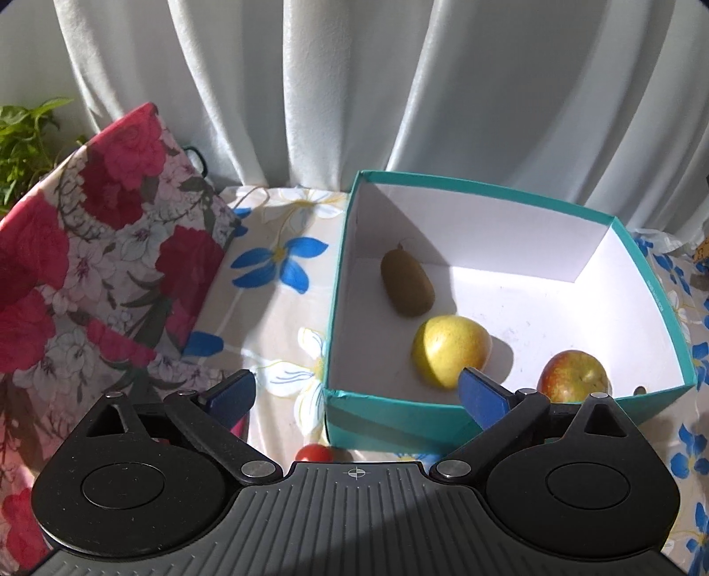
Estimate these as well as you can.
Prompt: What length does the kiwi near <407, 285> have?
Response: ~6.7 centimeters

Prompt: closer to camera: the teal box or the kiwi near <407, 285>?
Response: The kiwi

Prompt: Guess how far the smooth yellow fruit near <449, 344> is from the lens.
Response: ~23.2 centimeters

